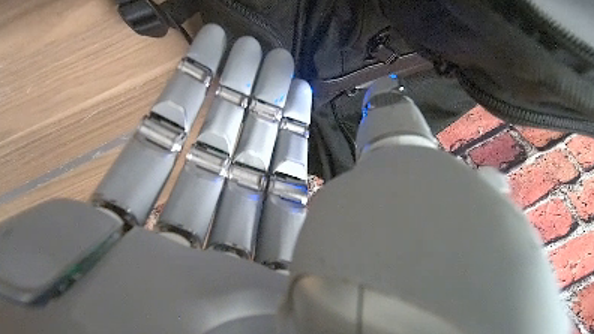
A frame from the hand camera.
Give me the range from the camera to the spot at pixel (131,5). (Unit: metres)
Answer:
0.249 meters
Give me the range from the camera to the spot at pixel (437,99). (Unit: metres)
Answer:
0.409 meters
Give me the range from the camera to the spot at pixel (345,159). (Unit: metres)
Answer:
0.345 meters
